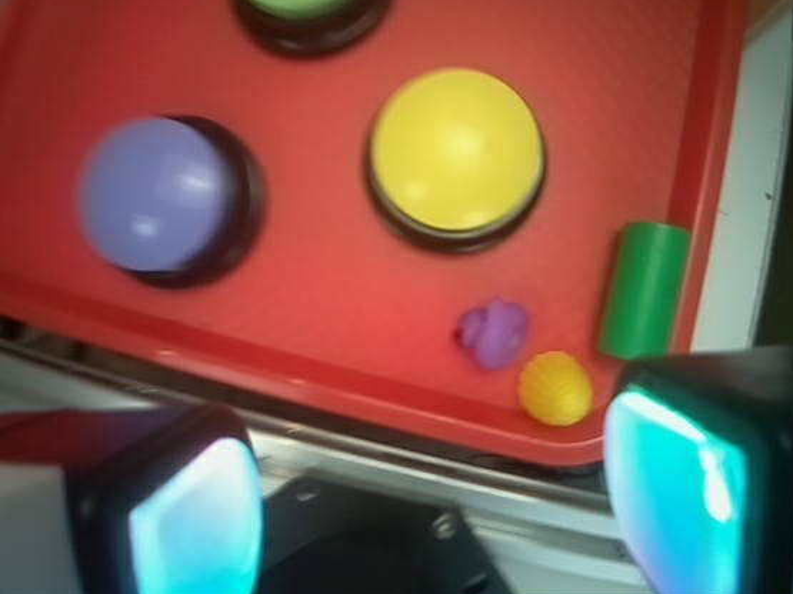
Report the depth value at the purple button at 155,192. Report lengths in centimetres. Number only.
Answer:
20.1
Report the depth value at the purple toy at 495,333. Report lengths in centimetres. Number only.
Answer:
20.4
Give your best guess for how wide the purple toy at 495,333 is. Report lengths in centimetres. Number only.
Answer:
3.1
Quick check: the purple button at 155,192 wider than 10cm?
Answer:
no
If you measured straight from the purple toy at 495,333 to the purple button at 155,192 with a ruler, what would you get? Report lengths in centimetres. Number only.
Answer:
16.1
